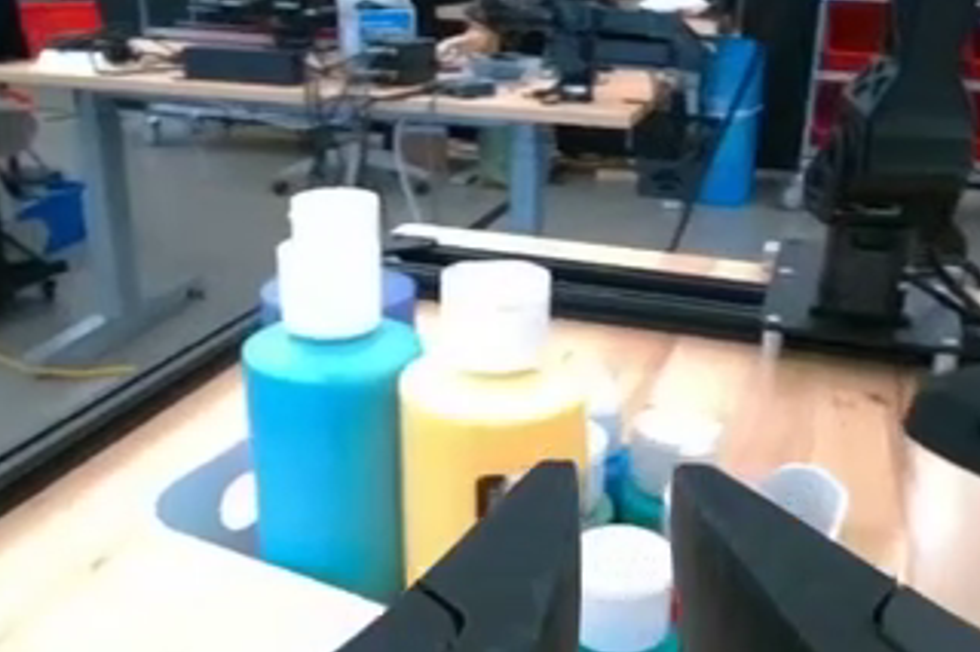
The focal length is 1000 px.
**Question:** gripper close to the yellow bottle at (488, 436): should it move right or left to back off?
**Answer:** Right.

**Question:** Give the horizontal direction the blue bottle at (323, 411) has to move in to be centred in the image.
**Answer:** Right.

